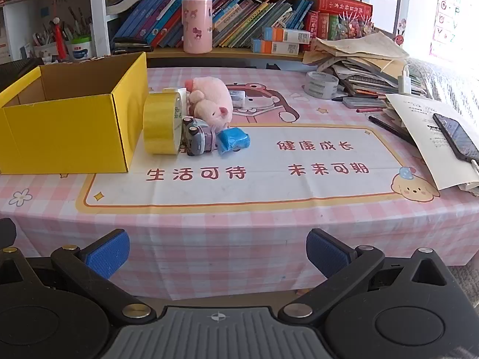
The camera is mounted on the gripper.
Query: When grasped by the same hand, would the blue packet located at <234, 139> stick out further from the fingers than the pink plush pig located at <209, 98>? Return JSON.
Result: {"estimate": "no"}
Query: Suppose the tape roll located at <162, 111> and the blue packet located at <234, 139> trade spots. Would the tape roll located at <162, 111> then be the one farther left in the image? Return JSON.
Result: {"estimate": "no"}
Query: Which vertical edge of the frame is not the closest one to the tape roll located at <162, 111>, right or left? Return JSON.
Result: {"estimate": "right"}
